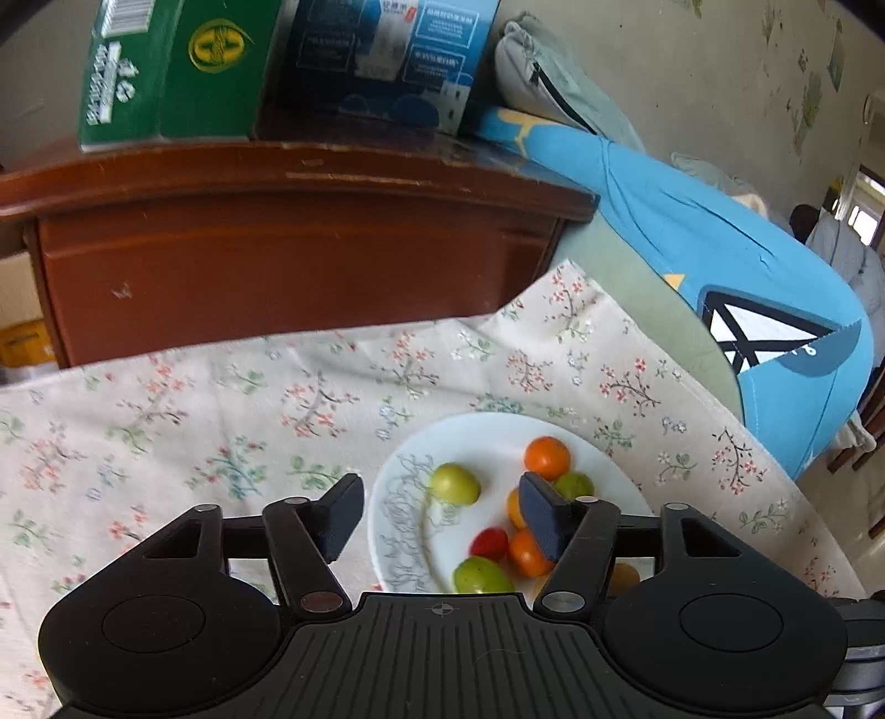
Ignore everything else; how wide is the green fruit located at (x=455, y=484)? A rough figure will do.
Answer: about 3 centimetres
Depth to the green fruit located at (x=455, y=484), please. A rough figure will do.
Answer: about 25 centimetres
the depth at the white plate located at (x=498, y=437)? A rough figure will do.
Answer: about 30 centimetres
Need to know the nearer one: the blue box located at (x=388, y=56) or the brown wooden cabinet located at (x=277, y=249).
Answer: the brown wooden cabinet
